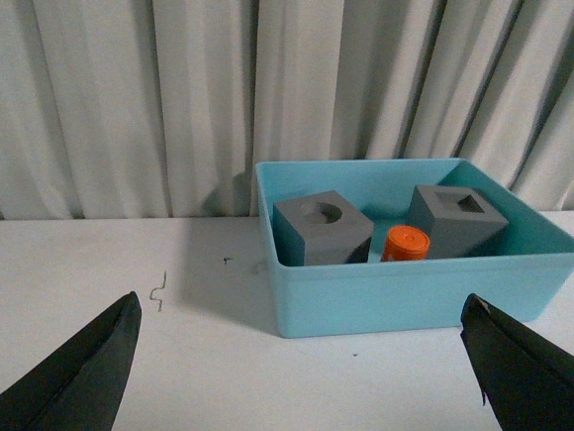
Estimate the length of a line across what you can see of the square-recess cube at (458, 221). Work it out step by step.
Physical size ≈ 12.2 cm
Endpoints: (407, 221), (508, 221)
Apparent size = 508 - 407 = 101 px
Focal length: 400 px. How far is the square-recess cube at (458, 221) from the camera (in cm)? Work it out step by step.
Distance from the camera = focal length × physical size / apparent size = 400 × 12.2 / 101 = 48.3 cm
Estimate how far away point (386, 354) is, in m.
0.40
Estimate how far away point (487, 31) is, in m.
0.49
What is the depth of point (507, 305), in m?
0.42
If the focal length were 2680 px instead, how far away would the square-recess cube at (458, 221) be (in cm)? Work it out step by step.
Distance from the camera = focal length × physical size / apparent size = 2680 × 12.2 / 101 = 323.7 cm
